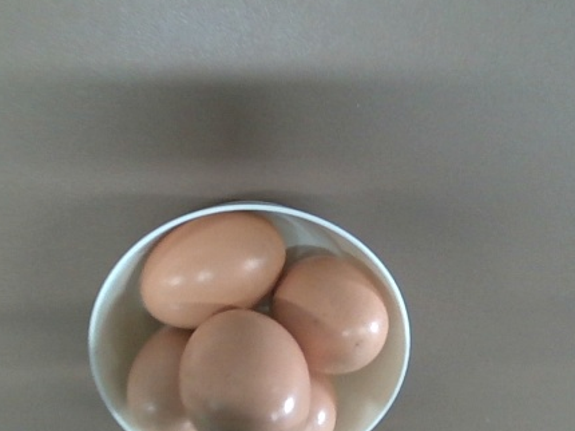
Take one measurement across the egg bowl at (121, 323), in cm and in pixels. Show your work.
Actual span ≈ 12.1 cm
Edges: (88, 340), (409, 340)
Span in pixels = 409 − 88 = 321 px
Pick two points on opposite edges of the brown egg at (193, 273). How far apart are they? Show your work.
Actual span ≈ 5.7 cm
Edges: (140, 293), (282, 241)
Span in pixels = √((282 − 140)² + (293 − 241)²) = 151 px
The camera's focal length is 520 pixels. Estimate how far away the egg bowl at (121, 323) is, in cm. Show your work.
Distance from the camera = focal length × actual span / span in pixels = 520 × 12.1 / 321 = 19.6 cm
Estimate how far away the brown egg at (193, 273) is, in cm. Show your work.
Distance from the camera = focal length × actual span / span in pixels = 520 × 5.7 / 151 = 19.6 cm
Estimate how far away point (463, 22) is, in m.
0.19
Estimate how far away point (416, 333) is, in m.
0.24
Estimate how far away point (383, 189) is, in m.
0.22
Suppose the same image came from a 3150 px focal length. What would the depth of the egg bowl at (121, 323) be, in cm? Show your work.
Distance from the camera = focal length × actual span / span in pixels = 3150 × 12.1 / 321 = 118.7 cm
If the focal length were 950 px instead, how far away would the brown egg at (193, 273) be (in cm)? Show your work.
Distance from the camera = focal length × actual span / span in pixels = 950 × 5.7 / 151 = 35.9 cm
